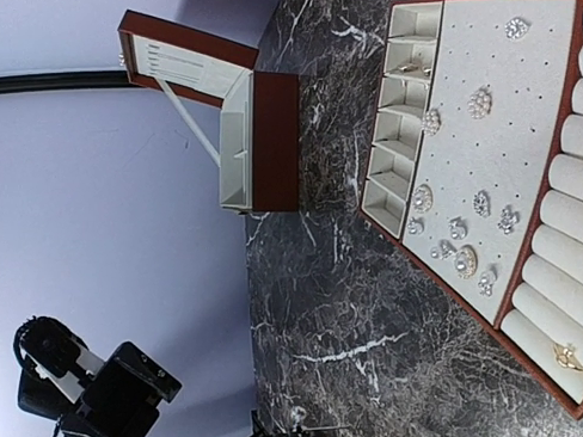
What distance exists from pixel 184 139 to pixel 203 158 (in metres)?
0.06

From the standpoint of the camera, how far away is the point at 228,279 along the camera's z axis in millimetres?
832

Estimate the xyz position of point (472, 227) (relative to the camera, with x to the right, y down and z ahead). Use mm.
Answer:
(88, 4, 185)

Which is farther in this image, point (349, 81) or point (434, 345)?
point (349, 81)

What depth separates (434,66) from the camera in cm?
20.8

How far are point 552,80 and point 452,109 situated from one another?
0.215 feet

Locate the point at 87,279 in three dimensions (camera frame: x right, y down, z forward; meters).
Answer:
(-0.409, 0.119, 0.746)

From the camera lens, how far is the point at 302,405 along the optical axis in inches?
19.43

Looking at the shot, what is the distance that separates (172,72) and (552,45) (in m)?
0.57

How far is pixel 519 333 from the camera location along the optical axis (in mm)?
155

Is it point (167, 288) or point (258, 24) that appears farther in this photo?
point (167, 288)

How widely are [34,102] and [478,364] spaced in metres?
0.93

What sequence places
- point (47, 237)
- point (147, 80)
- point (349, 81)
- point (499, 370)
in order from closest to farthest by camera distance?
1. point (499, 370)
2. point (349, 81)
3. point (147, 80)
4. point (47, 237)

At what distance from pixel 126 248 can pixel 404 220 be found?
0.67m

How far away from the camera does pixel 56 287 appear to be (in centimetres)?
72.3

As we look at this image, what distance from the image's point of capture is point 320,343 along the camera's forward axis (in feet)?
1.42

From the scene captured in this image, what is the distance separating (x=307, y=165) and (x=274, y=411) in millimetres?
415

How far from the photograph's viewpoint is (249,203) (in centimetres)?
48.2

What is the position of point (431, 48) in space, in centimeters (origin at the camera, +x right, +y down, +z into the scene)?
(8.2, -10.1, 21.8)

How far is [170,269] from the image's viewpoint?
800 mm

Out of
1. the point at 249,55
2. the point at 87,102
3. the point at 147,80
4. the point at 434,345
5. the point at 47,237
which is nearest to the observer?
the point at 434,345

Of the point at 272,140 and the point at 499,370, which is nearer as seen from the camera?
the point at 499,370

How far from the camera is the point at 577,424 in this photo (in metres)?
0.14
